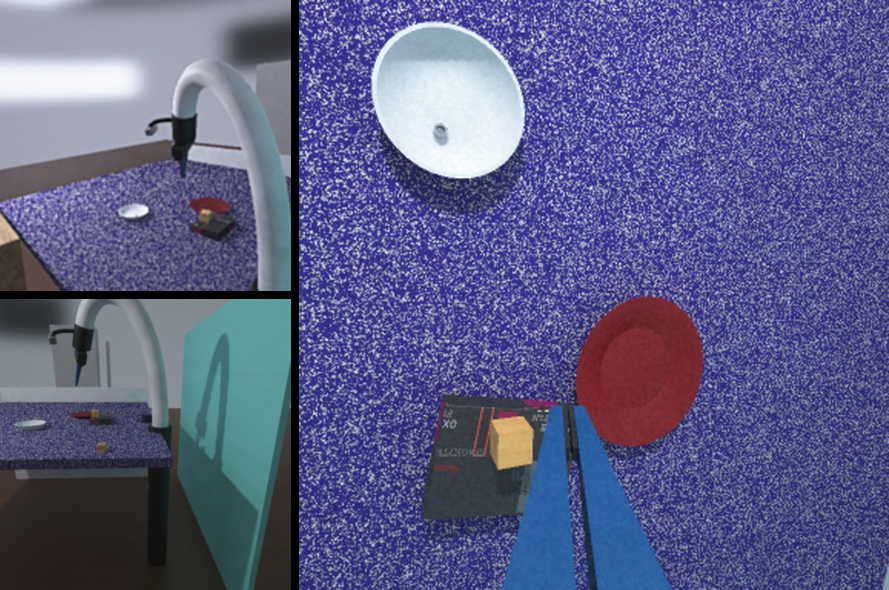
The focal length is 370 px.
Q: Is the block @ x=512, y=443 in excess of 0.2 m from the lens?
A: yes
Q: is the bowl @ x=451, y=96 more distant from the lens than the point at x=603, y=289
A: no
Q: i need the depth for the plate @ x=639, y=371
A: I'd estimate 0.379 m.
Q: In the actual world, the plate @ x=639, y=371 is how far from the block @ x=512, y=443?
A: The distance is about 0.157 m.
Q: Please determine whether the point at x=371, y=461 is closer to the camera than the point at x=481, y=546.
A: yes
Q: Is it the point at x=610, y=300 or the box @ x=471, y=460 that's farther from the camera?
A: Looks like the point at x=610, y=300.
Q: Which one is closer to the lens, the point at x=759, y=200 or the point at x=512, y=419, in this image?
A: The point at x=512, y=419 is nearer the lens.
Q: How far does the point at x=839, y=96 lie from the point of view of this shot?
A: About 0.492 m from the camera.
